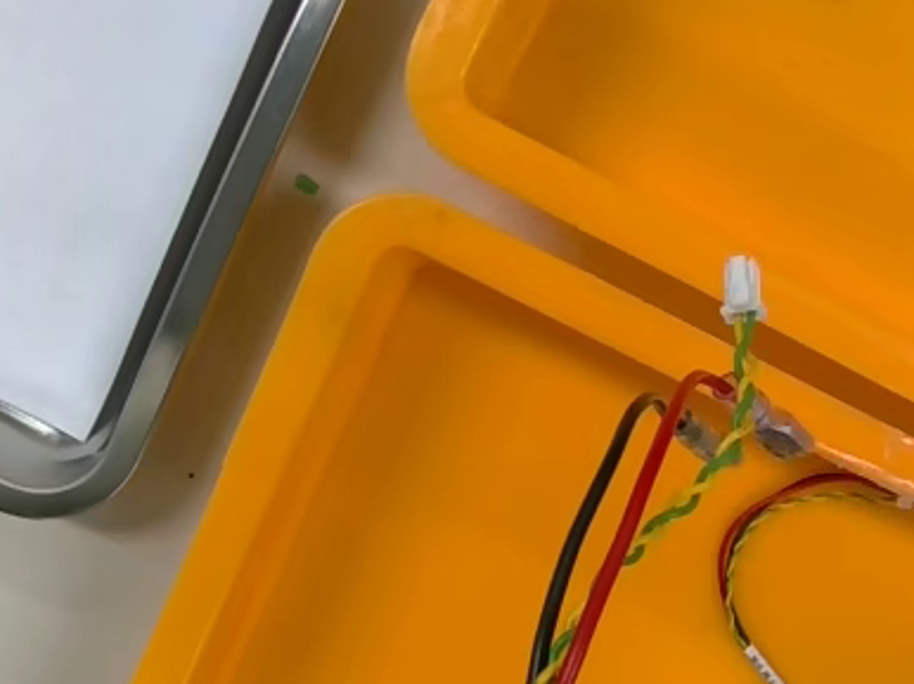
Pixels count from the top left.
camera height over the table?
approx. 320 millimeters

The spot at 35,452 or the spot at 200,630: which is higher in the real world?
the spot at 200,630

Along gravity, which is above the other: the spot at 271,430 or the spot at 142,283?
the spot at 271,430

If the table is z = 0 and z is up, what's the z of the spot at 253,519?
approx. 66 millimeters

